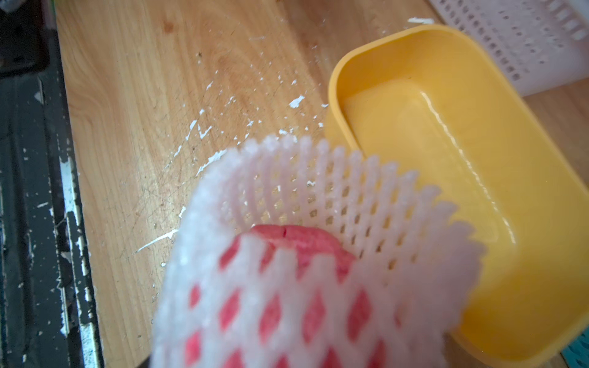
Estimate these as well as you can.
measured depth of pixel (100, 342)	6.6 in
greater camera distance (pixel (120, 264), pixel (101, 29))	Pixel (101, 29)
viewer distance to pixel (202, 151)	8.4 in
pixel (123, 86) z distance from camera	8.7 in
